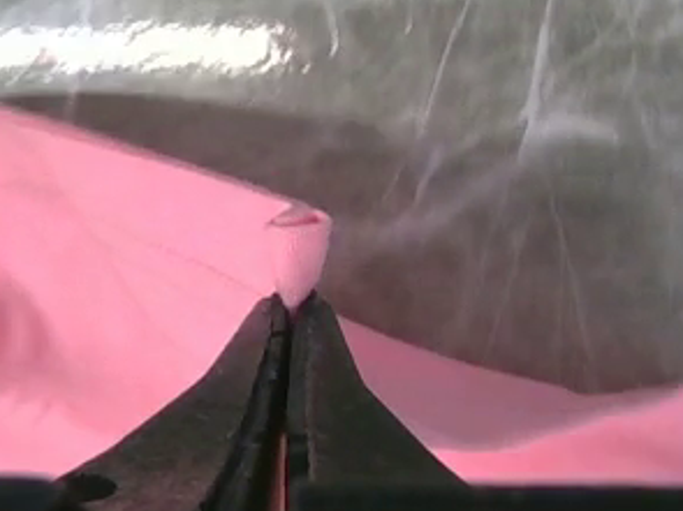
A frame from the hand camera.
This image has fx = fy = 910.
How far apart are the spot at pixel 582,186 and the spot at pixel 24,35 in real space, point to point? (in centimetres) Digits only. 15.0
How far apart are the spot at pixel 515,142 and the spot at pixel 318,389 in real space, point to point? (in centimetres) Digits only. 13.4
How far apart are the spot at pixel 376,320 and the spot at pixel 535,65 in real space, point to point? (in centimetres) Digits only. 7.6
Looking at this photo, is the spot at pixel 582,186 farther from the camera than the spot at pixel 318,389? yes
